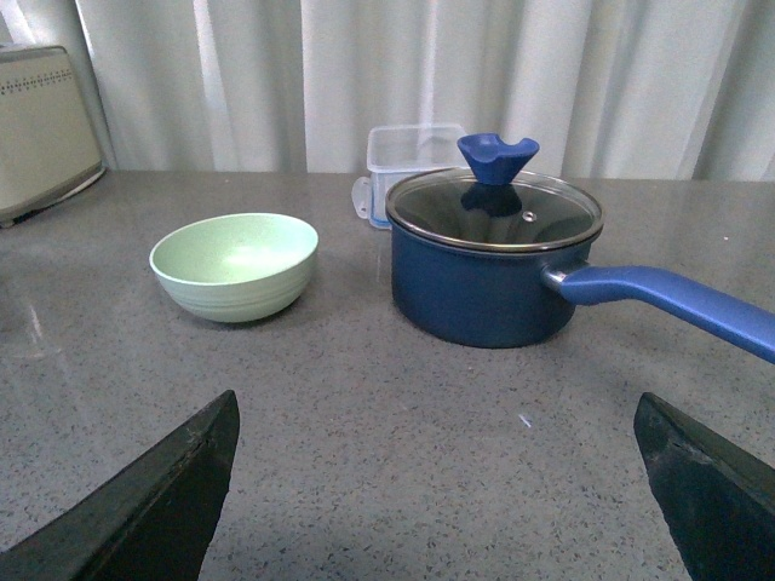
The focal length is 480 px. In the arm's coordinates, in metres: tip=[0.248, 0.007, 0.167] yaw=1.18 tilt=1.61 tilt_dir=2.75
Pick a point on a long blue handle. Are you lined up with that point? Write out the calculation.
Long blue handle: at (741, 323)
Going straight down, the gripper lands: below the picture
Gap right in the picture ≈ 0.164 m
Gap up in the picture ≈ 0.125 m
Picture right, in the arm's axes = (cos(yaw), sin(yaw)) = (cos(1.18), sin(1.18)) = (0.381, 0.925)
Picture up, in the arm's axes = (-sin(yaw), cos(yaw)) = (-0.925, 0.381)
Move = gap right × picture right + gap up × picture up = 0.164 × (0.381, 0.925) + 0.125 × (-0.925, 0.381) = (-0.053, 0.199) m
Goal = tip + move = (0.248, 0.007) + (-0.053, 0.199) = (0.195, 0.206) m
Distance to move = √((-0.053)² + 0.199²) = 0.206 m
Lined up (within 0.02 m)? 0.206 ≥ 0.02, so no
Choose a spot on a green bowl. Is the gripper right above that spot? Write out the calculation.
Green bowl: at (237, 266)
Going straight down, the gripper lands: below the picture
Gap right in the picture ≈ -0.154 m
Gap up in the picture ≈ 0.335 m
Picture right, in the arm's axes = (cos(yaw), sin(yaw)) = (cos(1.18), sin(1.18)) = (0.381, 0.925)
Picture up, in the arm's axes = (-sin(yaw), cos(yaw)) = (-0.925, 0.381)
Move = gap right × picture right + gap up × picture up = -0.154 × (0.381, 0.925) + 0.335 × (-0.925, 0.381) = (-0.369, -0.015) m
Goal = tip + move = (0.248, 0.007) + (-0.369, -0.015) = (-0.121, -0.008) m
Distance to move = √((-0.369)² + (-0.015)²) = 0.369 m
Lined up (within 0.02 m)? 0.369 ≥ 0.02, so no
